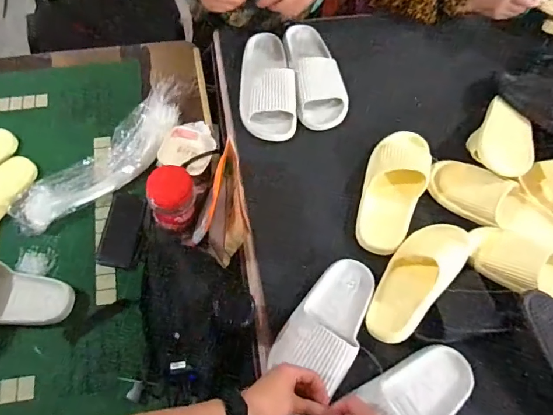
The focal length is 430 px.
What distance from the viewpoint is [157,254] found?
0.837m

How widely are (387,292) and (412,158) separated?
265mm

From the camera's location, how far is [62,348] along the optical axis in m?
0.767

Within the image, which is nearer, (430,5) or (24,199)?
(24,199)

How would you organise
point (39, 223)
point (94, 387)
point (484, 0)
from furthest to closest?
point (484, 0) → point (39, 223) → point (94, 387)

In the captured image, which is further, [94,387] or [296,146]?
[296,146]

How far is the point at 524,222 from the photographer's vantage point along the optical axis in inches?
33.58

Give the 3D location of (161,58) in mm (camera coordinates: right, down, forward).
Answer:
(-299, -383, 1085)

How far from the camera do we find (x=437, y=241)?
2.520 feet

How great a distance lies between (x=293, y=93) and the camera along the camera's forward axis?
0.899 m

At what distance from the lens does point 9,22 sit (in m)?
1.937

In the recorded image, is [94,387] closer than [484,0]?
Yes

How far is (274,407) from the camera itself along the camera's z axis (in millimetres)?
564

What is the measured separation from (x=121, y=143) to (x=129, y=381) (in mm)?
487

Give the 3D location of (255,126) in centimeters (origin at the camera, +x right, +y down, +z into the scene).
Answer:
(-4.7, -16.5, 88.9)

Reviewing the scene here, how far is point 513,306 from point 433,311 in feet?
0.368

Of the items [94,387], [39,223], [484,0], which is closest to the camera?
[94,387]

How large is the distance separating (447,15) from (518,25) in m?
0.153

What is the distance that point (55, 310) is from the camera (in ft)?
2.573

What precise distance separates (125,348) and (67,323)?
0.126 meters

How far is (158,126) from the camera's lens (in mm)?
957

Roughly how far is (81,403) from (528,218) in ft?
2.867

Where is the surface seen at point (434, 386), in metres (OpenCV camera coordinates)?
(0.236, 0.272, 0.698)
